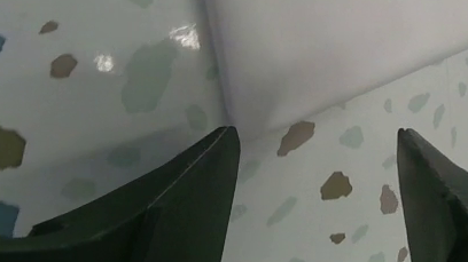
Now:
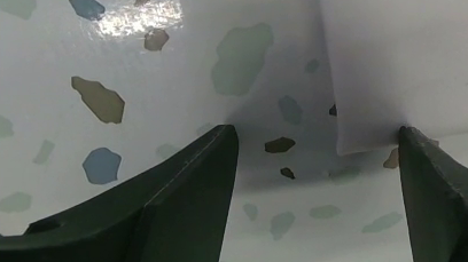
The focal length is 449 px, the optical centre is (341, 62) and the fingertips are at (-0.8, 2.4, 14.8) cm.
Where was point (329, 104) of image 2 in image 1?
[228, 106]
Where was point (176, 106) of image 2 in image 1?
[84, 135]
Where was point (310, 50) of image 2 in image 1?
[208, 59]
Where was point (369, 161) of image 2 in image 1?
[266, 153]
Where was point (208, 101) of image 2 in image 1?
[118, 123]
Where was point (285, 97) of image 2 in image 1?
[190, 106]
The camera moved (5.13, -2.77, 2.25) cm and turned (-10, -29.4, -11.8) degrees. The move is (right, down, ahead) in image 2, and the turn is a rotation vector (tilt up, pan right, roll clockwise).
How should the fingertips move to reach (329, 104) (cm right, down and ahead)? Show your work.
In image 1: (228, 106)
Lens distortion: small
Without the rotation = (228, 106) rotated by (10, 29.4, 11.8) degrees = (464, 26)
Disparity in x = 464 − 329 = 135 px
Pixels from centre = 464 − 341 = 123 px
Depth = (focal length × move right − pixels from centre × move ahead) ÷ disparity = (449 × 5.13 − 123 × 2.25) ÷ 135 = (2303.37 − 276.75) ÷ 135 = 2026.62 ÷ 135 = 15.0 cm
Right of the camera = (x − centre x) × depth ÷ focal length = (329 − 341) × 15.0 ÷ 449 = -0.4 cm
Down from the camera = (y − centre y) × depth ÷ focal length = (104 − 62) × 15.0 ÷ 449 = 1.4 cm
From the fingertips = (right, down, depth) − fingertips = (-0.4, 1.4, 15.0) − (-0.8, 2.4, 14.8) = (0.4, -1.0, 0.2) cm
Between the fingers? maybe
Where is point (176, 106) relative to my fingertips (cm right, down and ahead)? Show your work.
In image 1: (84, 135)
Lens distortion: small
Without the rotation = (84, 135) rotated by (10, 29.4, 11.8) degrees = (337, 26)
Disparity in x = 337 − 176 = 161 px
Pixels from centre = 337 − 341 = -4 px
Depth = (focal length × move right − pixels from centre × move ahead) ÷ disparity = (449 × 5.13 − (-4) × 2.25) ÷ 161 = (2303.37 − (-9)) ÷ 161 = 2312.37 ÷ 161 = 14.4 cm
Right of the camera = (x − centre x) × depth ÷ focal length = (176 − 341) × 14.4 ÷ 449 = -5.3 cm
Down from the camera = (y − centre y) × depth ÷ focal length = (106 − 62) × 14.4 ÷ 449 = 1.4 cm
From the fingertips = (right, down, depth) − fingertips = (-5.3, 1.4, 14.4) − (-0.8, 2.4, 14.8) = (-4.5, -1.0, -0.4) cm
Between the fingers? maybe
